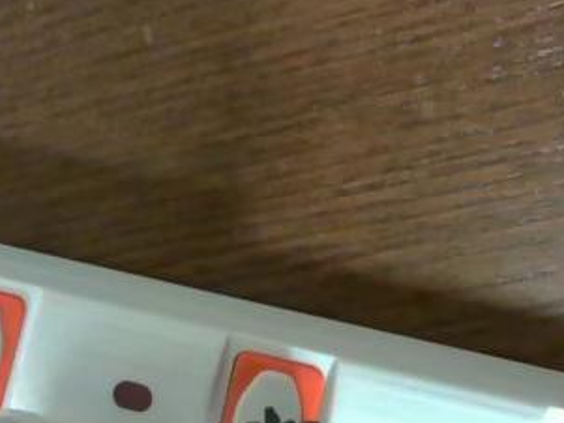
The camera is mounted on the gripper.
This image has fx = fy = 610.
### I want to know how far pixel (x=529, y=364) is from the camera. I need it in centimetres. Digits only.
12

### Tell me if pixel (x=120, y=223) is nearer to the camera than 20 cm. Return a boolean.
True

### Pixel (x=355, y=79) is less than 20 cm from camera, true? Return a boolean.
True

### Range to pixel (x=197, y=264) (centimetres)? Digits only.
12

